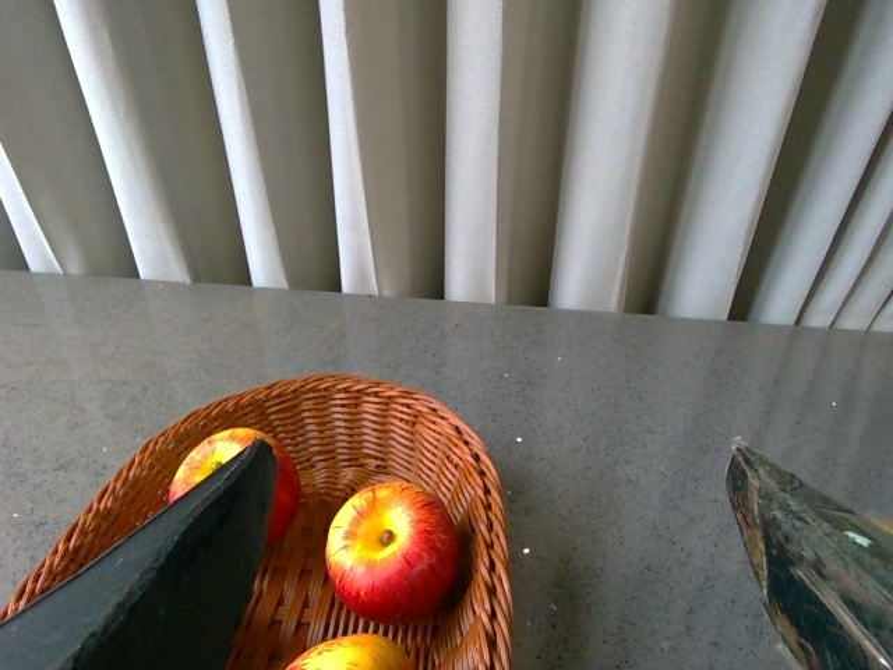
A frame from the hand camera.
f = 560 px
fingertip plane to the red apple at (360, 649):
5.6 cm
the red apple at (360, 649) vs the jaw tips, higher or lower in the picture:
lower
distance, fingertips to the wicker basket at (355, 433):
32.3 cm
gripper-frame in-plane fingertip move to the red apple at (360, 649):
left: 4.4 cm, down: 15.2 cm
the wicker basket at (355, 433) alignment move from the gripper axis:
left: 7.6 cm, down: 19.5 cm
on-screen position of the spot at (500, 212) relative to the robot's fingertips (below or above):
above
